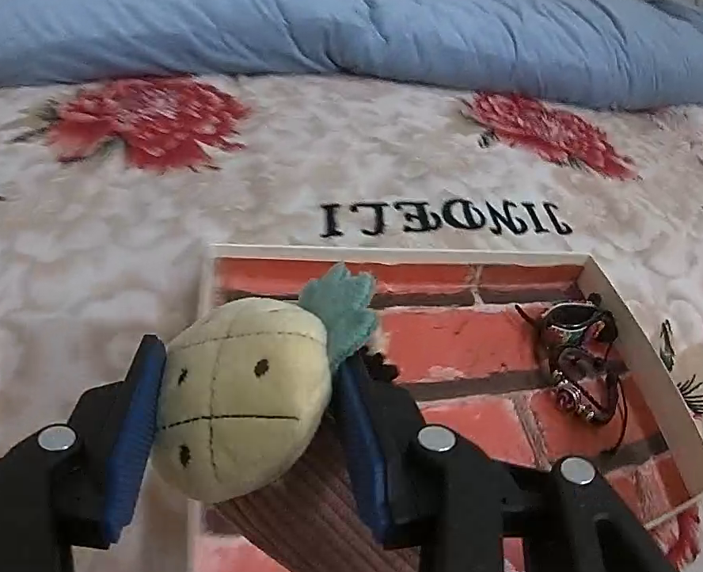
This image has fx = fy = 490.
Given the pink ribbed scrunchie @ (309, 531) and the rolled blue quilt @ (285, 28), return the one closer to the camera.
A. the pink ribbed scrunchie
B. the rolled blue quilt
A
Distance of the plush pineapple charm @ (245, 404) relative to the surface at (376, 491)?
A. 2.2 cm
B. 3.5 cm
B
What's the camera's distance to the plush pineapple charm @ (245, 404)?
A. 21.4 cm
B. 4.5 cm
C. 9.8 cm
C
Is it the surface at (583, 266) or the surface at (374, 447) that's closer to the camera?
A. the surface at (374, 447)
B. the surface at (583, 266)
A
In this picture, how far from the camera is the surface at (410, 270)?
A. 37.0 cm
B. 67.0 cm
A
